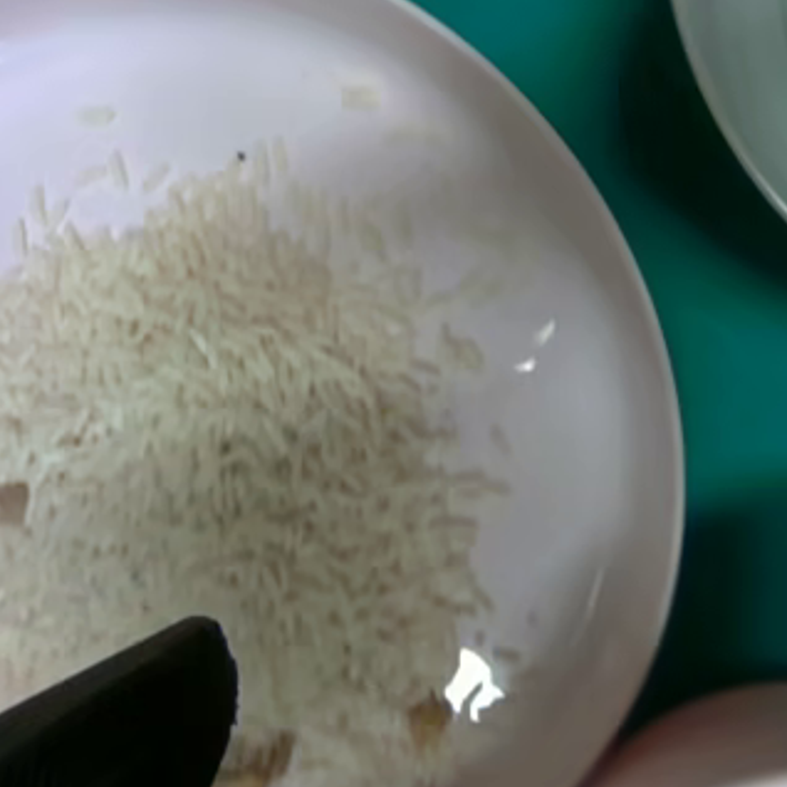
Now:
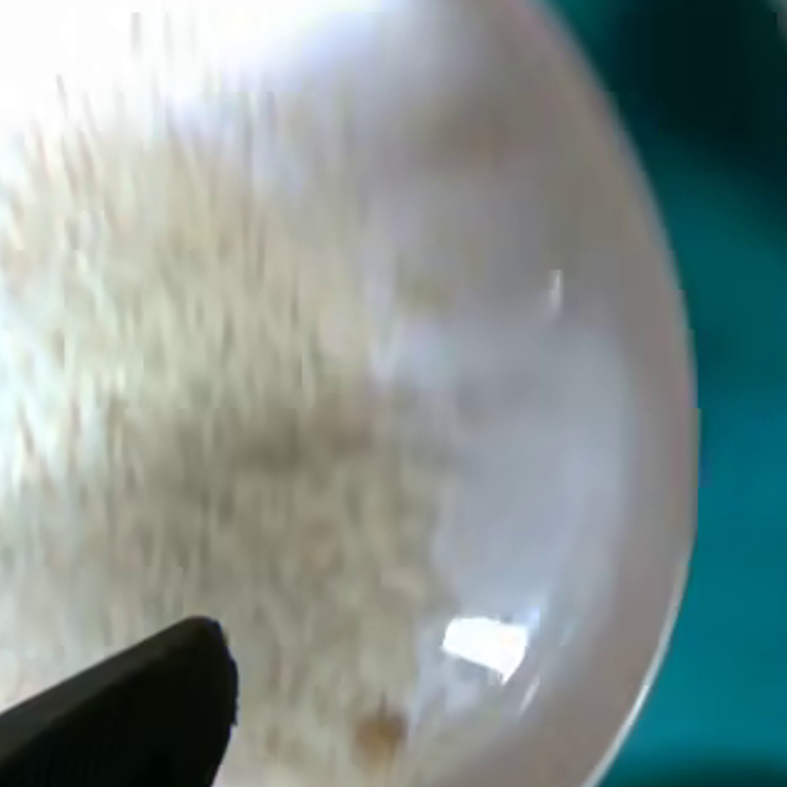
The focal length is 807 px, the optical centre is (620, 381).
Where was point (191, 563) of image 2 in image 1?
[281, 573]
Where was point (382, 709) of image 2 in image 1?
[430, 698]
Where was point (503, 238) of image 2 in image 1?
[528, 309]
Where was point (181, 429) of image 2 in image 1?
[273, 465]
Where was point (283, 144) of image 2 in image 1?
[359, 242]
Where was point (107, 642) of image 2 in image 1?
hidden
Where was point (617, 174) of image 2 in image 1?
[614, 258]
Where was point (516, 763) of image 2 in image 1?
[543, 736]
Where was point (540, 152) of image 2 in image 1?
[556, 243]
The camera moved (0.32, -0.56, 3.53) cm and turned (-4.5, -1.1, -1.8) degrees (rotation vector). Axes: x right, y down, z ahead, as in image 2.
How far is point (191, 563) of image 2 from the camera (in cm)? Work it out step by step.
Match in image 1: (281, 573)
Lens distortion: small
Without the rotation = (281, 573) rotated by (4.5, 1.1, 1.8) degrees = (299, 496)
Disparity in x = 299 - 191 = 108 px
Pixels from centre = 299 - 620 = -321 px
Depth = (focal length * move right - pixels from centre * move ahead) / disparity = (807 * 0.32 - (-321) * 3.53) / 108 = (258.24 - (-1133.13)) / 108 = 1391.37 / 108 = 12.9 cm
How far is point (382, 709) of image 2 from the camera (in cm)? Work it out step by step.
Match in image 1: (430, 698)
Lens distortion: small
Without the rotation = (430, 698) rotated by (4.5, 1.1, 1.8) degrees = (443, 620)
Disparity in y = 620 - 709 = -89 px
Pixels from centre = 620 - 381 = 239 px
Depth = (focal length * move down - pixels from centre * move ahead) / disparity = (807 * (-0.56) - 239 * 3.53) / (-89) = (-451.92 - 843.67) / (-89) = -1295.59 / (-89) = 14.6 cm
